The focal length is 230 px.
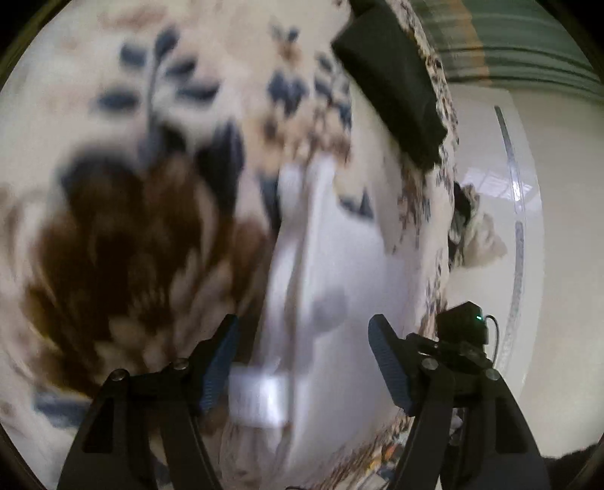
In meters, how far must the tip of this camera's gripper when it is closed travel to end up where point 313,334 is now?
0.04

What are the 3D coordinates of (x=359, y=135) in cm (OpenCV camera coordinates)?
(5.0, -11.4, 19.4)

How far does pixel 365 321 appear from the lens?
0.23 m

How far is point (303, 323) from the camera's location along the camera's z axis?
153 millimetres

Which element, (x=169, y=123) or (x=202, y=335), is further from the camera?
(x=202, y=335)

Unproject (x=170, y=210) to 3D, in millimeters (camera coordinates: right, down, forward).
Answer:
(-57, -19, 84)

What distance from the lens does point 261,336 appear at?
0.13m

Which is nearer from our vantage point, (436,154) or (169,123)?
(169,123)

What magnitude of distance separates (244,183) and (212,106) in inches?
1.76

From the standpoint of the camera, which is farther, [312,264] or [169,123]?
[312,264]

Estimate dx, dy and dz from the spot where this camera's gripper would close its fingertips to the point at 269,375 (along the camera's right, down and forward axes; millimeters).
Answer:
(-23, 43, 4)

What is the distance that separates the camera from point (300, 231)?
0.14 m

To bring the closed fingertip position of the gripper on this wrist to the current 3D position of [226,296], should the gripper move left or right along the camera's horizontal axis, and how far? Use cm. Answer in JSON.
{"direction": "left", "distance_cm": 4.0}

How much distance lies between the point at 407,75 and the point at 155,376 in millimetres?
375

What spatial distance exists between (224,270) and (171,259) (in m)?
0.03

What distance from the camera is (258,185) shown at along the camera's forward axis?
117 mm

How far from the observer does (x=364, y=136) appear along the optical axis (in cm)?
20.1

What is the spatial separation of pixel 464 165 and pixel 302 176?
1109 millimetres

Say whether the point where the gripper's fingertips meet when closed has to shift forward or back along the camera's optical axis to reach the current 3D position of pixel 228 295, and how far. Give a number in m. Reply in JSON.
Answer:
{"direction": "back", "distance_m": 0.020}

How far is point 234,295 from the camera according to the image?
113 millimetres

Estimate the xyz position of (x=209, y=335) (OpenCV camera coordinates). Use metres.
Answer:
(-0.047, 0.039, 0.101)

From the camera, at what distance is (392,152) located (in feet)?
0.85

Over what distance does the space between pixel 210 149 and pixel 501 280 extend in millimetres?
1065

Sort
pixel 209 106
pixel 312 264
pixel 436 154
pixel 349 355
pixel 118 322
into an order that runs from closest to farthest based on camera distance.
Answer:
pixel 118 322
pixel 209 106
pixel 312 264
pixel 349 355
pixel 436 154

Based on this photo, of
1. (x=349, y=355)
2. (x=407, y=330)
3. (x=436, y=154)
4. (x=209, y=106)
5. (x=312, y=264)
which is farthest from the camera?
(x=407, y=330)

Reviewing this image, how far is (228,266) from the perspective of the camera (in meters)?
0.11
